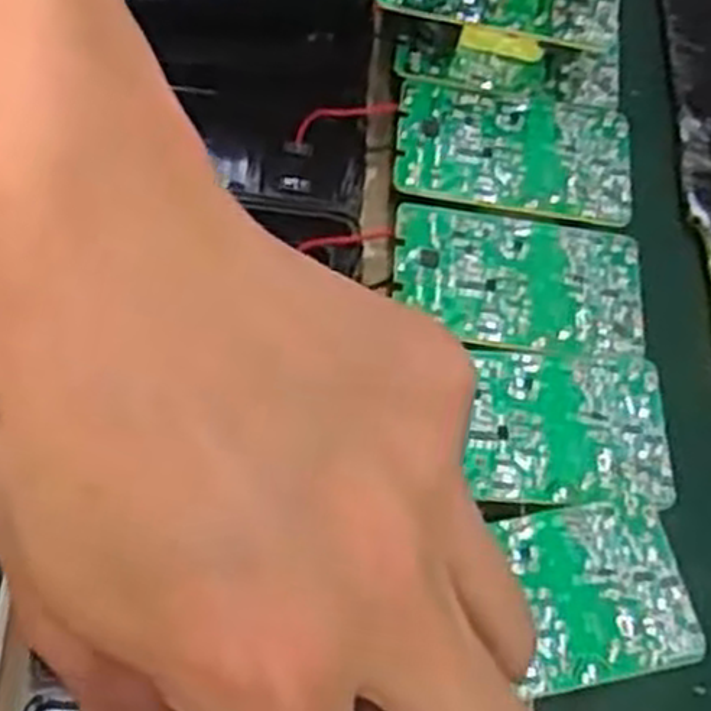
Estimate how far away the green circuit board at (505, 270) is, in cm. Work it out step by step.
Edge pixels: (394, 267), (642, 302)
Real size ≈ 6.3 cm
Size in pixels = √((642 − 394)² + (302 − 267)²) = 250 px
Focal length ≈ 1080 px
Distance from the camera = focal length × real size / size in pixels = 1080 × 6.3 / 250 = 27.2 cm
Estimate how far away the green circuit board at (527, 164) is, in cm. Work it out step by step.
Edge pixels: (395, 135), (631, 171)
Real size ≈ 6.4 cm
Size in pixels = √((631 − 395)² + (171 − 135)²) = 239 px
Distance from the camera = focal length × real size / size in pixels = 1080 × 6.4 / 239 = 28.9 cm
